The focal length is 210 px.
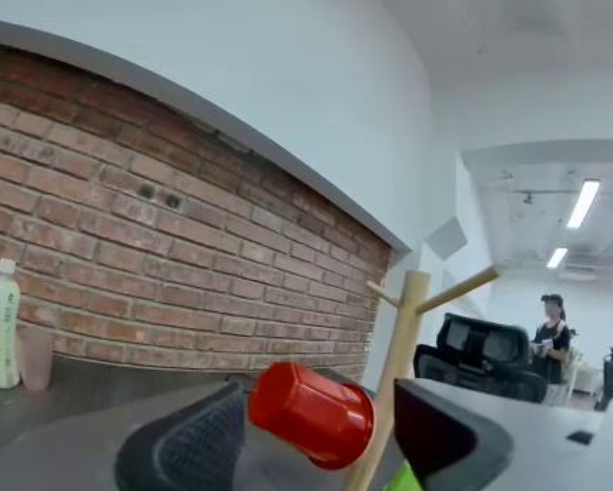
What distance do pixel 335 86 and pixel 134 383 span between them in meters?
1.101

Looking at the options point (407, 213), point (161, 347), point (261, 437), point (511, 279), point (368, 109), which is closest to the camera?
point (261, 437)

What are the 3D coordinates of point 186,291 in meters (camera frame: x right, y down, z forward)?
(-0.331, 0.120, 0.541)

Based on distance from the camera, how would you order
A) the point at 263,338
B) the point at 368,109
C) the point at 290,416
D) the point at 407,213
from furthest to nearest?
the point at 407,213, the point at 368,109, the point at 263,338, the point at 290,416

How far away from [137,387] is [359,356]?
38.82 inches

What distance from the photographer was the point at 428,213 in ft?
3.575

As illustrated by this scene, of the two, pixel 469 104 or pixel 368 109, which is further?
pixel 469 104

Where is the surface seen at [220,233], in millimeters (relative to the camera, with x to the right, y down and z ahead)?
(-251, -38, 611)

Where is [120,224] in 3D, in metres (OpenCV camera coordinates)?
(-0.458, -0.062, 0.446)

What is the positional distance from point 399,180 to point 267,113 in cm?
72.2

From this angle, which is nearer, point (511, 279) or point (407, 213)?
point (407, 213)

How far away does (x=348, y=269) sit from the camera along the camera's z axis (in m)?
0.962

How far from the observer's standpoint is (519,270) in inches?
152.12

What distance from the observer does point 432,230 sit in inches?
41.08

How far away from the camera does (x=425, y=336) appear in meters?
1.083

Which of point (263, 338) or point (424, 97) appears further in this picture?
point (424, 97)

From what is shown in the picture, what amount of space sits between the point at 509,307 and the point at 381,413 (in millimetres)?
6142

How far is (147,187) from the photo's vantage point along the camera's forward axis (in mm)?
488

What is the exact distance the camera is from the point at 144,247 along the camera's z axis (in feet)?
1.579

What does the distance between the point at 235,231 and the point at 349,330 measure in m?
0.700

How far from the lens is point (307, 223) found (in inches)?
32.17

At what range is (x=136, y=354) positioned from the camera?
17.26 inches

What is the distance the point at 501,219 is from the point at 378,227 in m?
3.569
